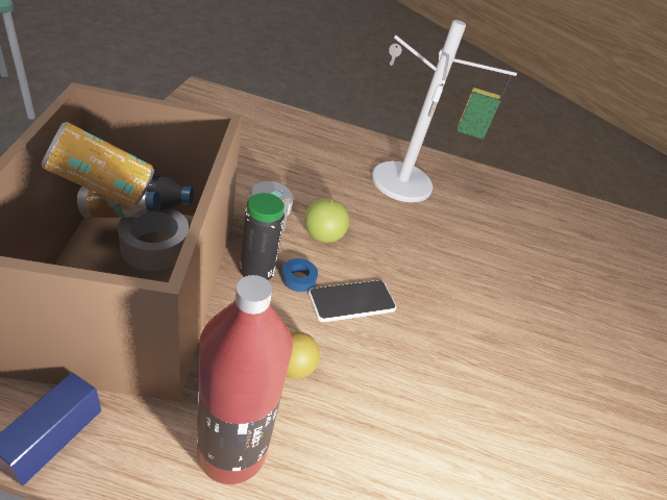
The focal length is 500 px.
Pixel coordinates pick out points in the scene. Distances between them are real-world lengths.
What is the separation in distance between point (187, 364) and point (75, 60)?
7.849 ft

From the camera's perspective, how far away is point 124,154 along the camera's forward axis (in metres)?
0.656

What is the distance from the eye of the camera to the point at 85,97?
30.12 inches

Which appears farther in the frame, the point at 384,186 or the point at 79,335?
the point at 384,186

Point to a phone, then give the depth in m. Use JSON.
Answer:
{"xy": [351, 300], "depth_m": 0.842}

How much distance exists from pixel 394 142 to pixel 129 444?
0.929 metres

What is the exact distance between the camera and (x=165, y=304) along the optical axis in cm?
52.7

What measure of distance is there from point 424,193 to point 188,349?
654 millimetres

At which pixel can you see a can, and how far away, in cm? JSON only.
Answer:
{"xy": [98, 166], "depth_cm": 62.9}

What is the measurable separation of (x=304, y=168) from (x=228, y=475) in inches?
27.25

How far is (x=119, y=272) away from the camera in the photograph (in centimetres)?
79.4

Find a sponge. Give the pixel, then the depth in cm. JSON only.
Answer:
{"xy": [478, 113], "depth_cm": 99.2}

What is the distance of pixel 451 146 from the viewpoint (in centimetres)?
262.3

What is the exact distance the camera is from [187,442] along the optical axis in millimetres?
627

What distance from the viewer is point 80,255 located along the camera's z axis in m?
0.802

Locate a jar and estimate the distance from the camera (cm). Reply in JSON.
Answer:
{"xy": [262, 235], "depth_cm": 76.0}

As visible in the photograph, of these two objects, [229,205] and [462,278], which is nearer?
[229,205]

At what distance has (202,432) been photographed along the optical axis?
54.4cm

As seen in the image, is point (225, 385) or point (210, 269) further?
point (210, 269)

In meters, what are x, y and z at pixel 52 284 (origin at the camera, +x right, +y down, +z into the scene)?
(-0.289, 0.036, 0.512)

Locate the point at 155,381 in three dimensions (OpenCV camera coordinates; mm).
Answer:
(-226, 168, 633)
